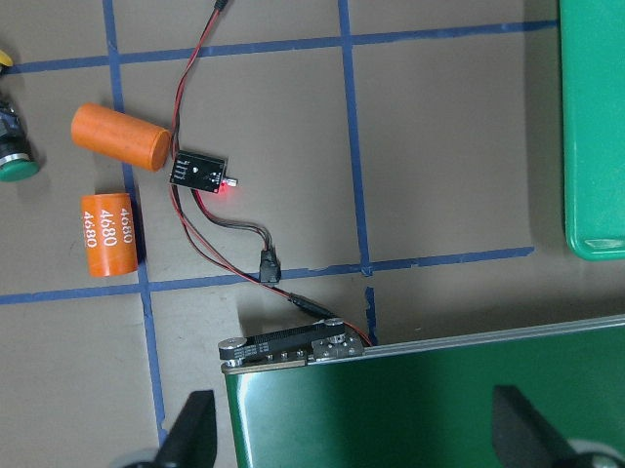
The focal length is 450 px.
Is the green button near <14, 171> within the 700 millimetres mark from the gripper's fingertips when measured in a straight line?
yes
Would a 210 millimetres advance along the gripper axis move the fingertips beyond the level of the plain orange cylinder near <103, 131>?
no
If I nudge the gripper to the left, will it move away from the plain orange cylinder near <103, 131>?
no
